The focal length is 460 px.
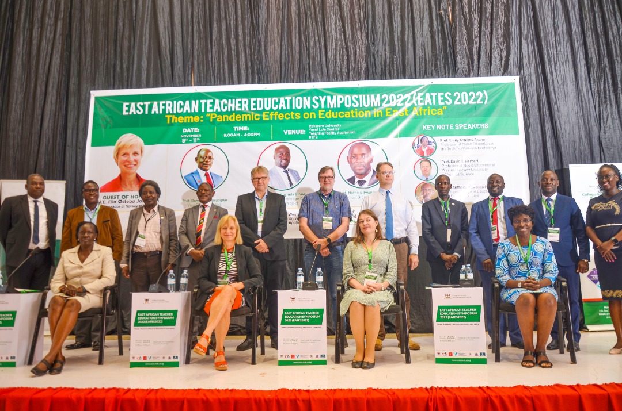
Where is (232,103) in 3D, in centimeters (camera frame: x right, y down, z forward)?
(-91, -118, 533)

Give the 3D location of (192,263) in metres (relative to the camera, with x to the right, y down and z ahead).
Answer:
(-1.18, 0.58, 4.59)

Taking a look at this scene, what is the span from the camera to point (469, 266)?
391cm

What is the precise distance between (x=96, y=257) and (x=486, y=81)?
443 cm

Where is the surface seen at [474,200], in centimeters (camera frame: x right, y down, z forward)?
(178, -5, 500)

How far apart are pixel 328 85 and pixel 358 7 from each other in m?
1.17

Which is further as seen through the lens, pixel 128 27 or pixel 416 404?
pixel 128 27

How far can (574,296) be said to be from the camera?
4.11 metres

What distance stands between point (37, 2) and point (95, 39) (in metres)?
0.96

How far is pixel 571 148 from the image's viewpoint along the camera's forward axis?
5.40 m

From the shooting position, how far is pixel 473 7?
5.63 meters

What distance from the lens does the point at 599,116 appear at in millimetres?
5520

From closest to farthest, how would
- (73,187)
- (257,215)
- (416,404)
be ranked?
(416,404)
(257,215)
(73,187)

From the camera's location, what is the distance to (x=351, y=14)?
222 inches

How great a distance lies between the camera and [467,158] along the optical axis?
507cm

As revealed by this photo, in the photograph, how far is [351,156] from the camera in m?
5.15

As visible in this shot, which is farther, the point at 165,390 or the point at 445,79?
the point at 445,79

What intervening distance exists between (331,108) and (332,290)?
2.12 metres

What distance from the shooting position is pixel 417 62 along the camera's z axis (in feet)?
18.2

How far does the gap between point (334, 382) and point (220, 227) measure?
1648mm

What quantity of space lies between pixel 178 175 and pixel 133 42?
1912 mm

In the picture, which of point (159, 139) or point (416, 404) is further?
point (159, 139)

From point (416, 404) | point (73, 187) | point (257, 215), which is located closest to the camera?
point (416, 404)
